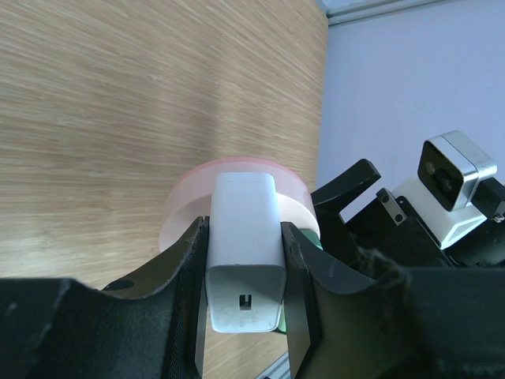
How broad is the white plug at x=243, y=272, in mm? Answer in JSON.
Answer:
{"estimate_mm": 29}
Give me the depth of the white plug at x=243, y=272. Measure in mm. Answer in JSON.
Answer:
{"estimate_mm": 115}
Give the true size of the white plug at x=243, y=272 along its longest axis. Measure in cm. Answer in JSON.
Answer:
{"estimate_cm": 7.3}
